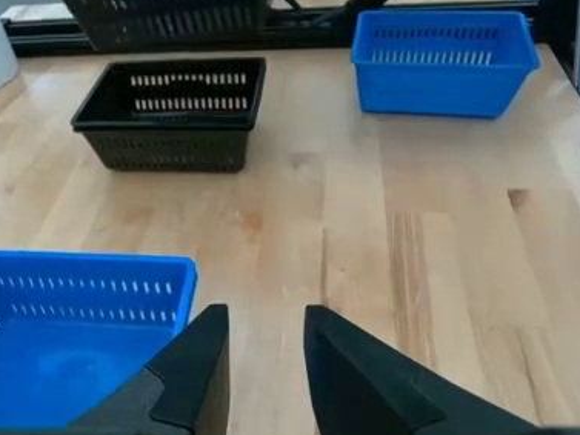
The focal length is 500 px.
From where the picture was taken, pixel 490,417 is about sixty-three millimetres away.
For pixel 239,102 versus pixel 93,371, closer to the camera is pixel 93,371.
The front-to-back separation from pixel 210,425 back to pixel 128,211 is three hundred forty millimetres.
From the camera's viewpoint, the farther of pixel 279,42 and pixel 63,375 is pixel 279,42.
